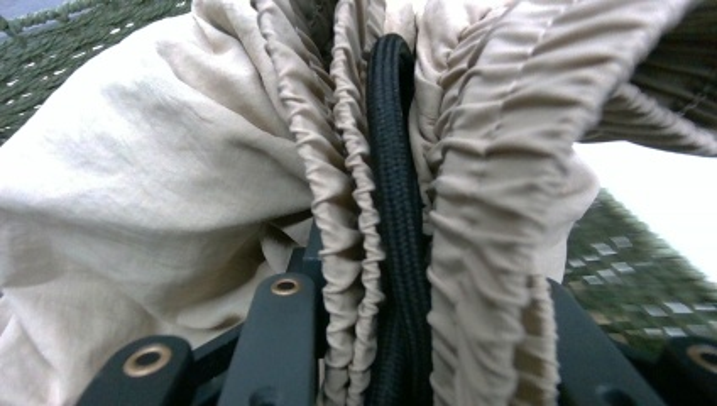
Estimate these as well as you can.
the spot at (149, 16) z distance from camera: 0.308 metres
